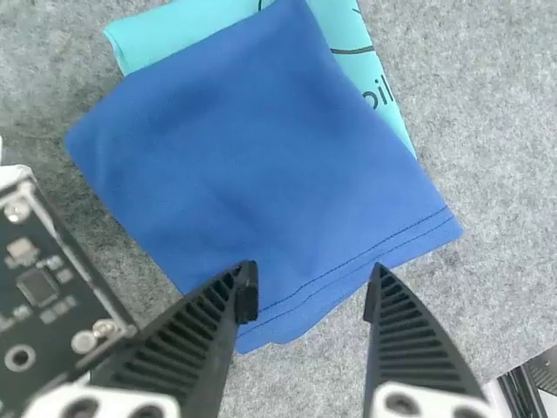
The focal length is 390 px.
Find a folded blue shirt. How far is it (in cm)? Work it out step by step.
Pixel: (253, 173)
Endpoints: (171, 56), (341, 299)
Size in pixels = sqrt((341 - 171)^2 + (299 - 56)^2) = 297 px
Physical size: about 15.9 cm
Distance = focal length * physical size / size in pixels = 390 * 15.9 / 297 = 20.9 cm
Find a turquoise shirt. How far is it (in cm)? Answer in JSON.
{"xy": [173, 31], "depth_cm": 21.4}
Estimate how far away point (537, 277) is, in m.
0.310
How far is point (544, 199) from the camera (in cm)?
31.1
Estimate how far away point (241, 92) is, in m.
0.210
